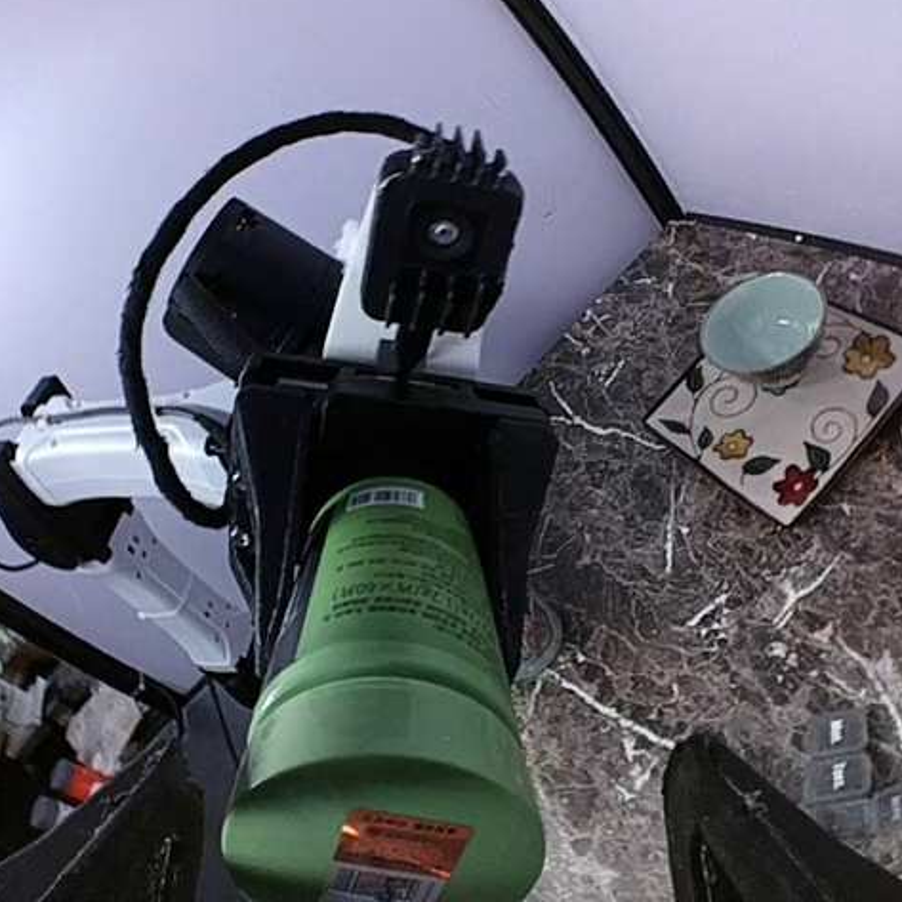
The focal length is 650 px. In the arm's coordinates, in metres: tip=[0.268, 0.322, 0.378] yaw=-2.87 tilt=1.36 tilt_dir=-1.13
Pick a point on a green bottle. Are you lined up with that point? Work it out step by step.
Green bottle: pixel (384, 788)
Spot straight below the gripper: (434, 777)
Error right in the picture ≈ 0.002 m
Error up in the picture ≈ -0.006 m
Picture right, in the arm's axes = (cos(yaw), sin(yaw)) = (cos(-2.87), sin(-2.87)) = (-0.963, -0.268)
Picture up, in the arm's axes = (-sin(yaw), cos(yaw)) = (0.268, -0.963)
Move = error right * picture right + error up * picture up = 0.002 * (-0.963, -0.268) + (-0.006) * (0.268, -0.963) = (-0.004, 0.005) m
Target = tip + move = (0.268, 0.322) + (-0.004, 0.005) = (0.264, 0.327) m
Distance to move = sqrt((-0.004)^2 + 0.005^2) = 0.006 m
Lined up (within 0.02 m)? 0.006 < 0.02, so yes
